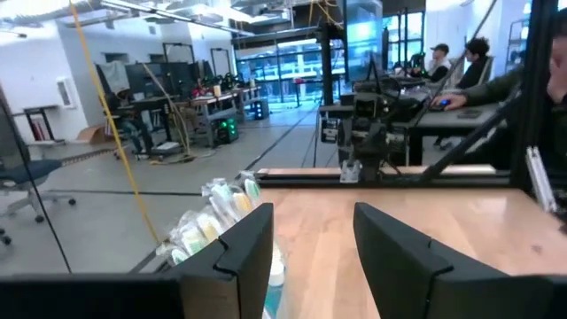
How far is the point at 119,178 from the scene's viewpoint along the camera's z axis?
12.722 feet

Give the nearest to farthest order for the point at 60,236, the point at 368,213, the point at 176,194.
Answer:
the point at 368,213 → the point at 60,236 → the point at 176,194

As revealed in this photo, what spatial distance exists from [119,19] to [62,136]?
255.6 centimetres

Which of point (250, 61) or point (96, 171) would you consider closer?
point (96, 171)

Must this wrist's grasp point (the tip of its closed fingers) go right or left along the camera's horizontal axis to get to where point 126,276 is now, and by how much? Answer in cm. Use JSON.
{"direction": "left", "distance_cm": 3.0}

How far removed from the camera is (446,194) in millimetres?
702

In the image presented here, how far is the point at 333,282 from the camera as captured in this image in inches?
18.23

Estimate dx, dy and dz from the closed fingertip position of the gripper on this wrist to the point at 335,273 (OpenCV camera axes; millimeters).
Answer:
(73, 168, 374)

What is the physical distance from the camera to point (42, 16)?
511.1 centimetres

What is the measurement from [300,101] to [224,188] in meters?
5.355

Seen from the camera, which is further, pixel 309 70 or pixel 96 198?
pixel 309 70

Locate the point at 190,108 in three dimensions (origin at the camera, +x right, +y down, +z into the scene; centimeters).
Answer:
(-153.9, -87.0, 460.5)

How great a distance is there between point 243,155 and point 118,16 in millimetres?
3492

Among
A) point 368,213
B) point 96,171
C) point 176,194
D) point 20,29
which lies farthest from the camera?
point 20,29

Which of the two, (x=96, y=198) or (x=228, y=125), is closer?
(x=96, y=198)

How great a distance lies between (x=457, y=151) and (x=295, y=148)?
3.304 meters

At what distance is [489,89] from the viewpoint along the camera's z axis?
1.281 m

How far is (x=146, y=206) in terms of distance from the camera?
2.879m

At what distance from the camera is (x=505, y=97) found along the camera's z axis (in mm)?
1265

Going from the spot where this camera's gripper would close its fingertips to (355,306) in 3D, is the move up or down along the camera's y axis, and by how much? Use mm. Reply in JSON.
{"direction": "down", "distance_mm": 188}

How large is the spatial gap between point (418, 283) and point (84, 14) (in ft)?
21.880

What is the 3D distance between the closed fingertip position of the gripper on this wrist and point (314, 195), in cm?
68.3

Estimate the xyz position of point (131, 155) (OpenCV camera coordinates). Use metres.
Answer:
(-2.607, -0.122, 4.827)

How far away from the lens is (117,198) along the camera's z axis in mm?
3232

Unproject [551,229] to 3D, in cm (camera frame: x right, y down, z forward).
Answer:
(49.2, 12.4, 52.6)

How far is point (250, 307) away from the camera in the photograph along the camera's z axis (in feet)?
0.233

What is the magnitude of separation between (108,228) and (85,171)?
2.420 m
